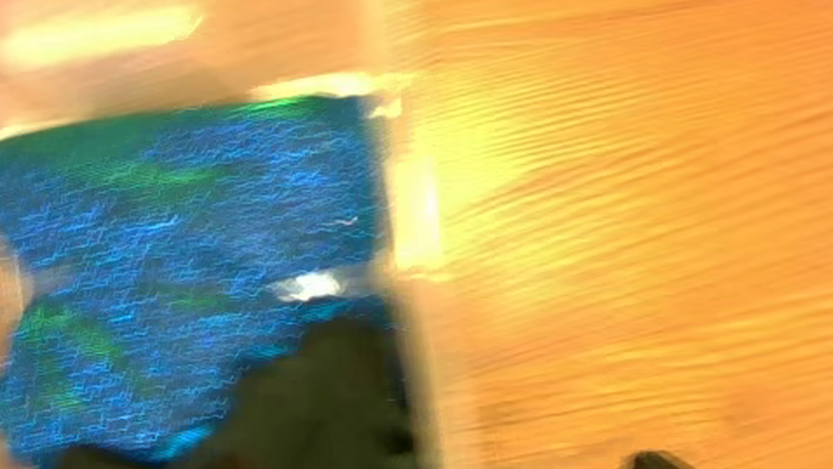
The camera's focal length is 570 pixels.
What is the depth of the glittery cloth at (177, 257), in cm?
30.2
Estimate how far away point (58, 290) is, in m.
0.299
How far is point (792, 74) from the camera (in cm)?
36.8
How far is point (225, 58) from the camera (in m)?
0.358
